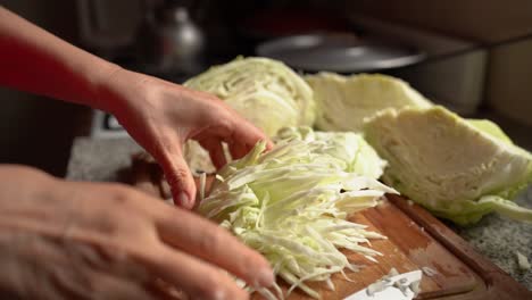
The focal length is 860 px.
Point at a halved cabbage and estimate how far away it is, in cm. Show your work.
Location: (260, 92)
Edges: (186, 81), (314, 110)
Size in the image = √((314 - 186)² + (110 - 81)²) = 131 px
Real size ≈ 17.0 cm
Distance from the camera = focal length × real size / size in the image = 860 × 17.0 / 131 = 111.6 cm
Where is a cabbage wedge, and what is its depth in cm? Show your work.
Location: (358, 98)
Edges: (316, 101), (426, 99)
Size in the image = √((426 - 316)² + (101 - 99)²) = 110 px
Real size ≈ 14.6 cm
Distance from the camera = focal length × real size / size in the image = 860 × 14.6 / 110 = 114.1 cm
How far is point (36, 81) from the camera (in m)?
0.916
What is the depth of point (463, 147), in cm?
95.9
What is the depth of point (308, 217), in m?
0.864
